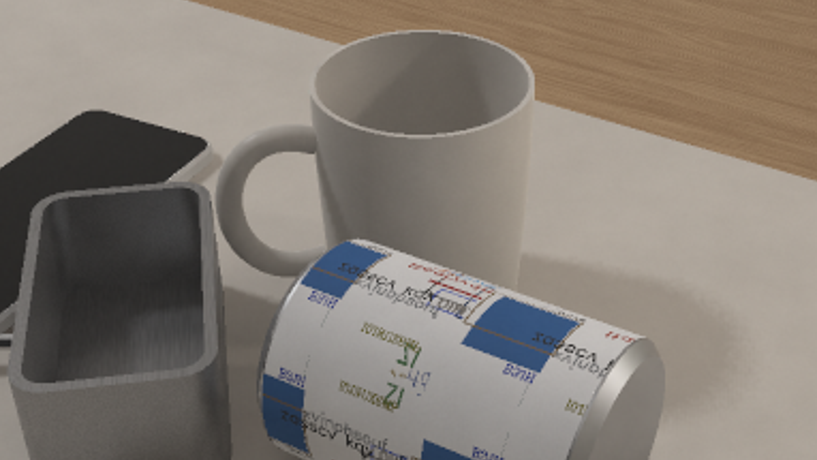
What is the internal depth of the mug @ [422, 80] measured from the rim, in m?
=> 0.09
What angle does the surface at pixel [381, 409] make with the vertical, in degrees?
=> 27
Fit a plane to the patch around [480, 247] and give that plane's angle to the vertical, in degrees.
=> 3
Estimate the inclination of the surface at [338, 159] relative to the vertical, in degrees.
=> 1
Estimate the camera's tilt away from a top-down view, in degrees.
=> 55
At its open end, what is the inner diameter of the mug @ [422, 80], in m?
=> 0.08
